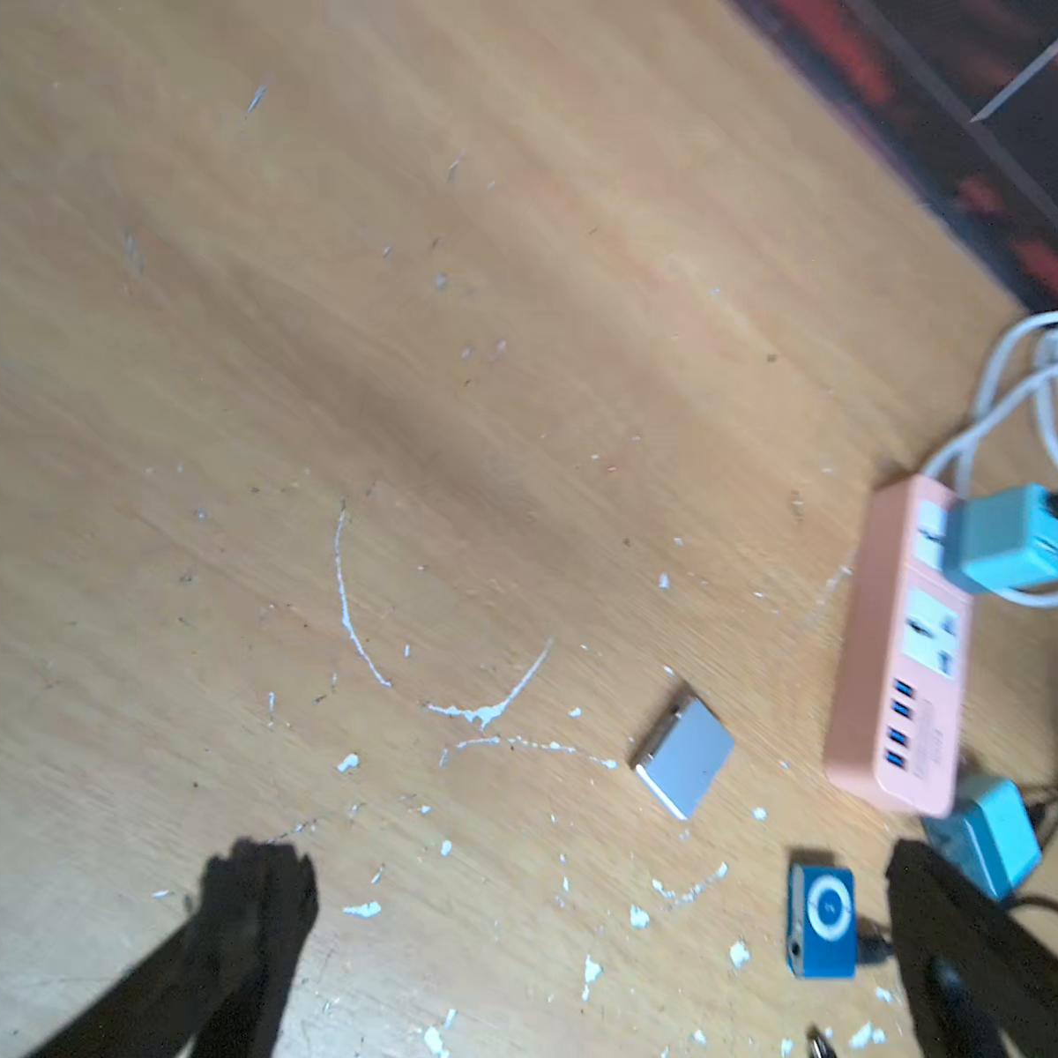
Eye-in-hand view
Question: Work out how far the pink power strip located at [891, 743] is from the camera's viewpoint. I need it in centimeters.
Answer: roughly 27cm

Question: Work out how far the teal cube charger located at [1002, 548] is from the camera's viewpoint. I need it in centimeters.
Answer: roughly 28cm

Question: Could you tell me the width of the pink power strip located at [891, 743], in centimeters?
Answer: roughly 6cm

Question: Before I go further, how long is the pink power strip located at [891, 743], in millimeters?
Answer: roughly 157mm

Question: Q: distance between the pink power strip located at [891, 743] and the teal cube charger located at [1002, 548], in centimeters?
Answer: roughly 10cm

